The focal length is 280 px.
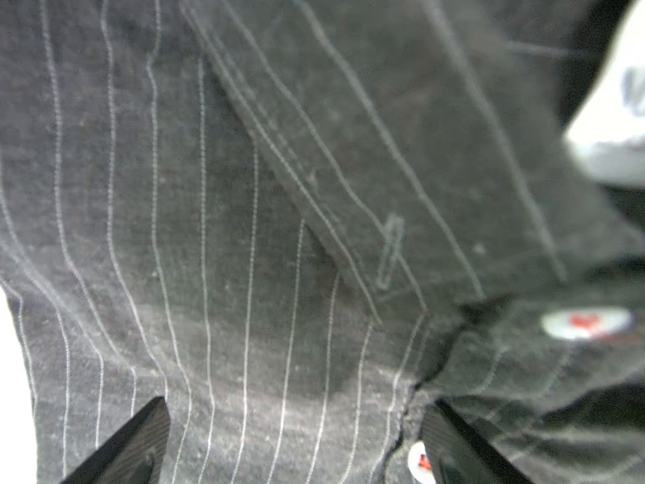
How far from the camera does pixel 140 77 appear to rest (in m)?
0.078

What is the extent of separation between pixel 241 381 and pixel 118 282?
0.063 m

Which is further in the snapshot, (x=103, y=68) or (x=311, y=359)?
(x=311, y=359)

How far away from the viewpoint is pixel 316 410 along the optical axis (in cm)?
11.2

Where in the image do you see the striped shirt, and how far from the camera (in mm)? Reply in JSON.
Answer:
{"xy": [243, 210], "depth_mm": 90}

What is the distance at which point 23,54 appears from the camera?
0.078 meters

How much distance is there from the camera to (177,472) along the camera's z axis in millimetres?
135

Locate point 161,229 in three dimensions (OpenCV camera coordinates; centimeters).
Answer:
(-5.9, -0.4, 9.5)

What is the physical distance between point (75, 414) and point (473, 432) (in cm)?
18.9

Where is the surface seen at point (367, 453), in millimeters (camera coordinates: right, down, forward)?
(18, 82, 115)

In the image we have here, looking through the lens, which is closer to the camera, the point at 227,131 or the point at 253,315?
the point at 227,131

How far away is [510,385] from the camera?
0.315 ft

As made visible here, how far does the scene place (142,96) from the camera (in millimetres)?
80

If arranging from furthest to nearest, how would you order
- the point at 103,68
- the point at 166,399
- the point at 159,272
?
the point at 166,399
the point at 159,272
the point at 103,68

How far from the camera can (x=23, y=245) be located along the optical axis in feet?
0.317

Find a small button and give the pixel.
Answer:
(421, 464)

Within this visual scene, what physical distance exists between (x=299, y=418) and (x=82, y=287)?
104 millimetres

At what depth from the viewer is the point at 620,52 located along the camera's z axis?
0.069m
